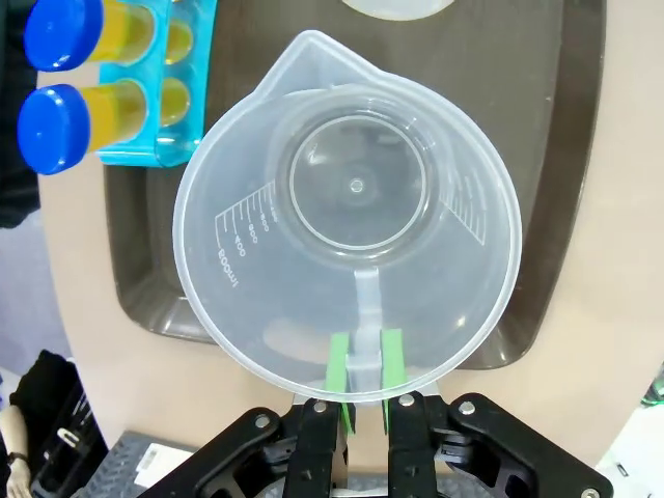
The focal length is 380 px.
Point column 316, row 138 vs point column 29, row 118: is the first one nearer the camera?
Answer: no
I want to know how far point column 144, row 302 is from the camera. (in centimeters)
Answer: Around 24 centimetres.
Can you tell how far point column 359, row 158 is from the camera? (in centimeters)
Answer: It's about 20 centimetres away.
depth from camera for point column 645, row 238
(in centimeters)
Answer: Point column 645, row 238 sits about 23 centimetres away.
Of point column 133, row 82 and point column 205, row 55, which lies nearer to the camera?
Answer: Point column 133, row 82 is closest.
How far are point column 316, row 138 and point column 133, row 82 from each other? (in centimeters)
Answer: Approximately 10 centimetres.
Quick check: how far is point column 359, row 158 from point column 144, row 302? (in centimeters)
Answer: Somewhere around 18 centimetres.
